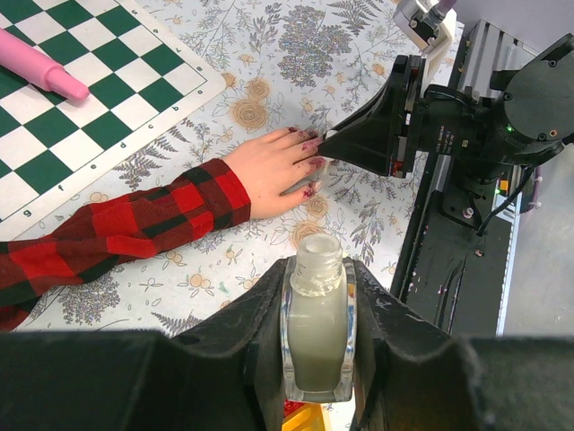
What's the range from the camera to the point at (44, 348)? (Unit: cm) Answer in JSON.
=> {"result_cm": 3.6}
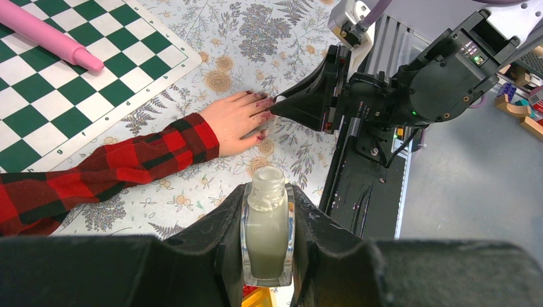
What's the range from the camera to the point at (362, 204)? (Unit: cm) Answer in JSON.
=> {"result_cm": 46.2}
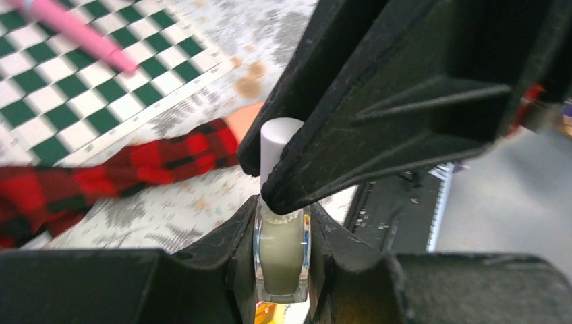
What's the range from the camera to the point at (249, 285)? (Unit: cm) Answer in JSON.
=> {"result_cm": 10.1}
